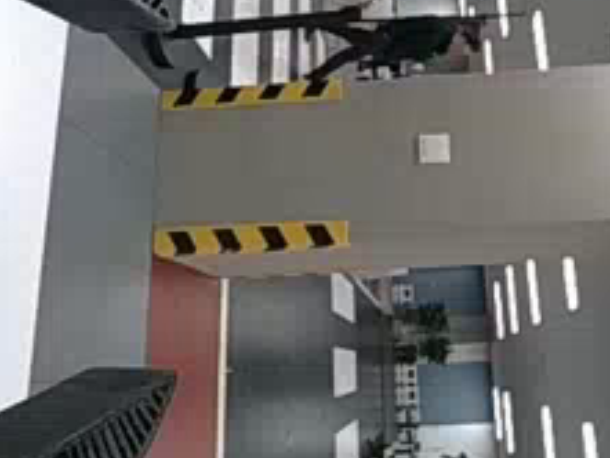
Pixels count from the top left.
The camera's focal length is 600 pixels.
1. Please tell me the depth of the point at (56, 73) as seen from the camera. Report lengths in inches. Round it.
24
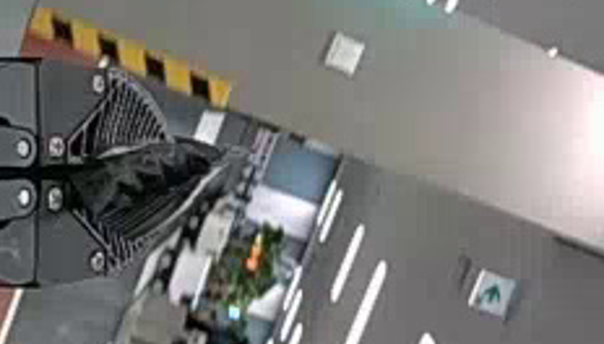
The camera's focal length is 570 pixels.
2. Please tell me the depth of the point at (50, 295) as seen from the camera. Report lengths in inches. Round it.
153
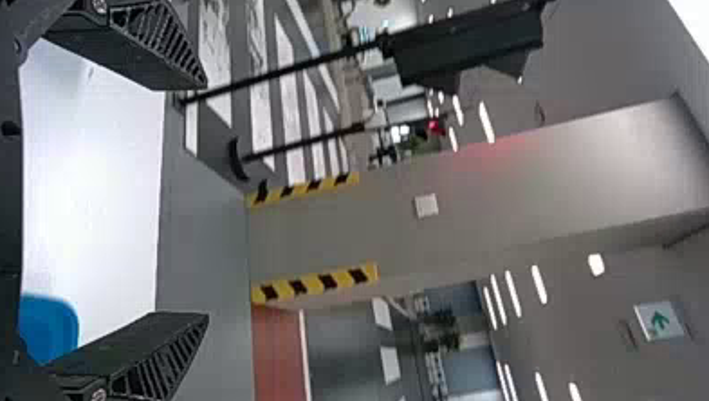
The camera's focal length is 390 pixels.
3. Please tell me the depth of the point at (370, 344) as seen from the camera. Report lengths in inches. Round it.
229
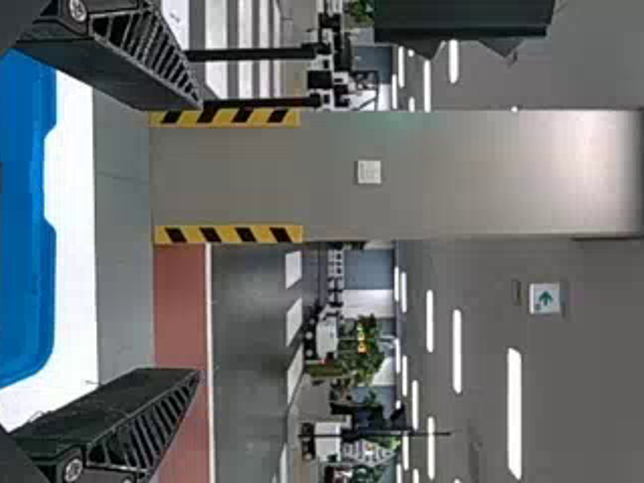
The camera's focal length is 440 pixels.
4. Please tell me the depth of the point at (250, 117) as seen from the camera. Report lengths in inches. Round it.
94
